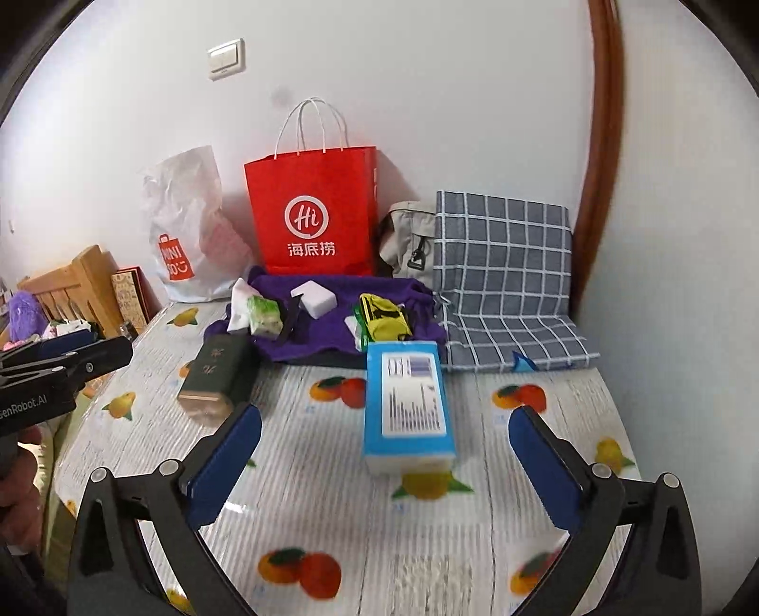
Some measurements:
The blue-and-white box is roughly 86 millimetres across.
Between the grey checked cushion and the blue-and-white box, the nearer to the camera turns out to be the blue-and-white box.
